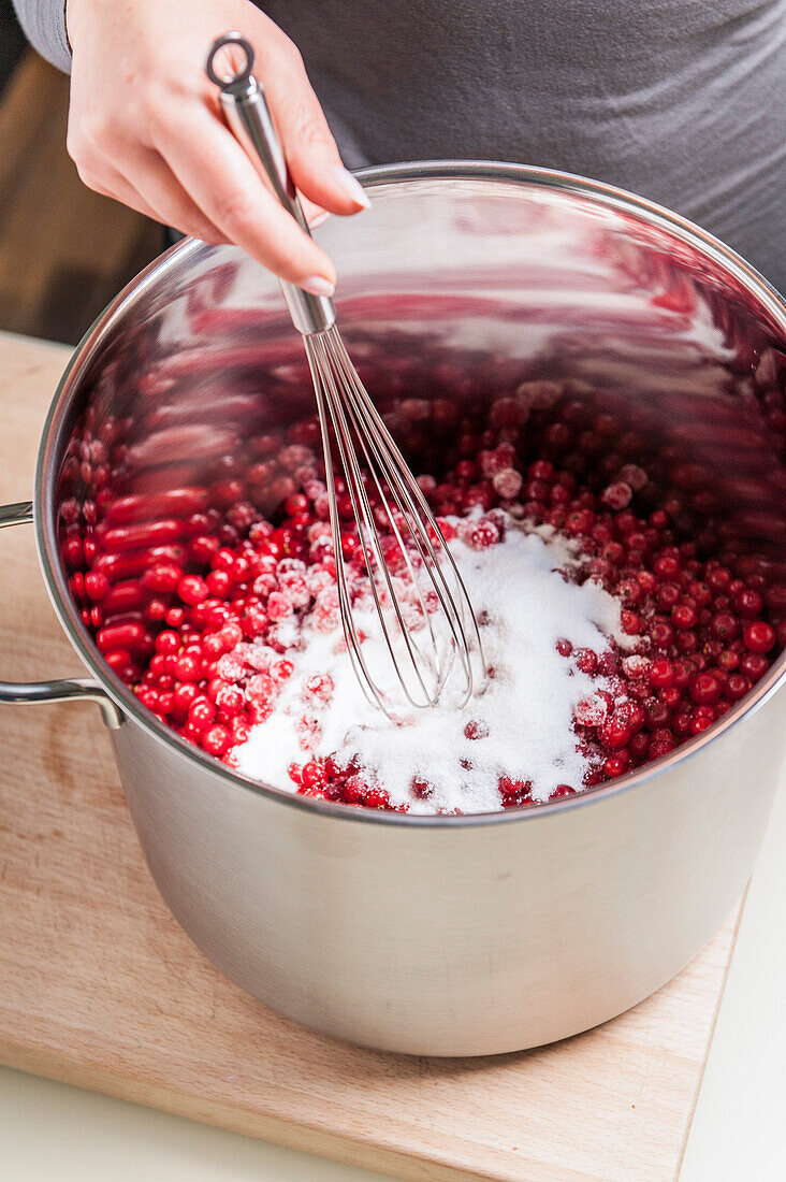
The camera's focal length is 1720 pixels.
Check the length of the whisk handle at (272,163). Report lengths in centimetres.
=> about 8.8 centimetres
Check the length of the pile of sugar at (494,714). Report lengths in centimetres.
=> about 15.4 centimetres
Which sits in front relative to the camera, the pile of sugar at (494,714) or the whisk handle at (272,163)?
=> the whisk handle
